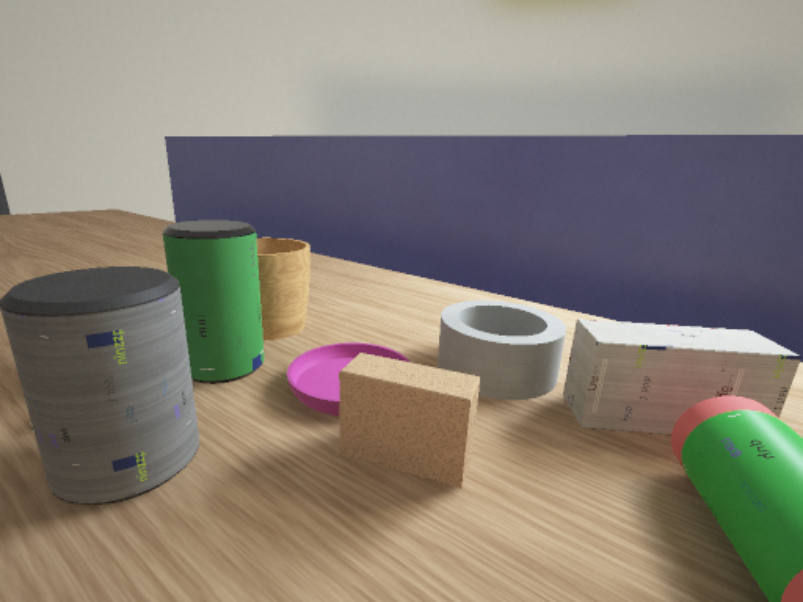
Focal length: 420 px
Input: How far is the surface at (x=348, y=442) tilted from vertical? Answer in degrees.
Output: 0 degrees
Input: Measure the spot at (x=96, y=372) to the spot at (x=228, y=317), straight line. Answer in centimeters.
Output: 12.9 cm
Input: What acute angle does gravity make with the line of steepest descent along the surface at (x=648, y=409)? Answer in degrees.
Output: 0 degrees
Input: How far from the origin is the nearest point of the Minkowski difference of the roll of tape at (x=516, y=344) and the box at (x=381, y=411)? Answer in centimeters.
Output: 7.8 cm
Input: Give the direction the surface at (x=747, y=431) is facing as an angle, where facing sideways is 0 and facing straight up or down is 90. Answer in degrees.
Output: 65 degrees
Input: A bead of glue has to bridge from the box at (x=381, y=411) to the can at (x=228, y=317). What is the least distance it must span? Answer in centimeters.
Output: 11.6 cm
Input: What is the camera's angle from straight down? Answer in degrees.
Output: 72 degrees
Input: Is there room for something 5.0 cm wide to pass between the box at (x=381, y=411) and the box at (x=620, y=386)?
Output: yes
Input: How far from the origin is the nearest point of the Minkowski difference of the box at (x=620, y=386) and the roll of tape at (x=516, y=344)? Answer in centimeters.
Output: 0.9 cm
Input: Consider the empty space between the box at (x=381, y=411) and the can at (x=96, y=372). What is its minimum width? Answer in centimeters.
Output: 8.5 cm
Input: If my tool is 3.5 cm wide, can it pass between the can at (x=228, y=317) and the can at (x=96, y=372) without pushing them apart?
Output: yes
